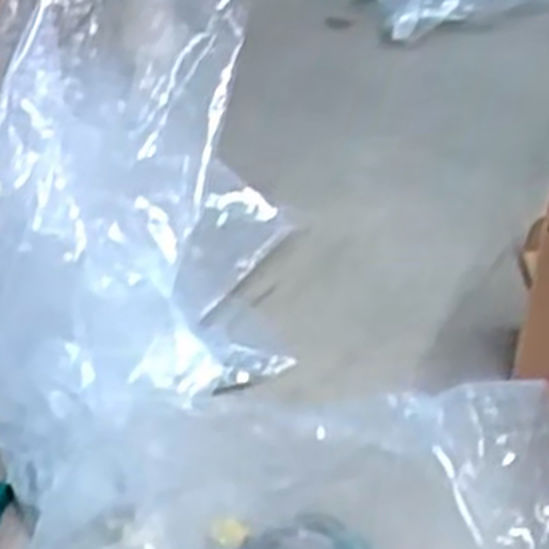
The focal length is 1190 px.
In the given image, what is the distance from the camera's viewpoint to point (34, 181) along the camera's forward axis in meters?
0.47

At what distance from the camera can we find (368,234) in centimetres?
70.3

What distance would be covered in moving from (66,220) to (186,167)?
0.231 feet

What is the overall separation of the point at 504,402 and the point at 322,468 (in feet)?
0.21

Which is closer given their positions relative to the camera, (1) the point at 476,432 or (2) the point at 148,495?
(1) the point at 476,432

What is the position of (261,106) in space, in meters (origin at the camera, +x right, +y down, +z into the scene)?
(-0.009, -0.107, 0.772)

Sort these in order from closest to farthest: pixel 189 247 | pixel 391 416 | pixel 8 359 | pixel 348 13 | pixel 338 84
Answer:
pixel 391 416 < pixel 8 359 < pixel 189 247 < pixel 338 84 < pixel 348 13

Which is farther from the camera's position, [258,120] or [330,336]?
[258,120]

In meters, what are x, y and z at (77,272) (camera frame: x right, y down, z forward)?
(-0.076, -0.001, 0.458)

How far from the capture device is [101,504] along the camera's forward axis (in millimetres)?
520

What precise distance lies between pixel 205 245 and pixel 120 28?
0.556 ft

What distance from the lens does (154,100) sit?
51.8 cm

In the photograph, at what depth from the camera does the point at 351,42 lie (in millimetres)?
830

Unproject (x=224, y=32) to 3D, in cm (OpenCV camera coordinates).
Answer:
(-2.2, -10.4, 52.2)

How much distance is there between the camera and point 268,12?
2.832 feet

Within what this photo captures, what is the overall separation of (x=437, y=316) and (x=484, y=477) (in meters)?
0.31

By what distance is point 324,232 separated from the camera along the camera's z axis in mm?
683

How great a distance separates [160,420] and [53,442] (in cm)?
5.5

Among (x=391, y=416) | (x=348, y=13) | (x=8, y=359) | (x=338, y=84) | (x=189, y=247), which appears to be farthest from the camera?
(x=348, y=13)

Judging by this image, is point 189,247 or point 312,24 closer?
point 189,247

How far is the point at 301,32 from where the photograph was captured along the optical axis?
2.733 ft

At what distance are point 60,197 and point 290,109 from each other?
0.33 metres

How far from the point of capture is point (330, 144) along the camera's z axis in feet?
2.51
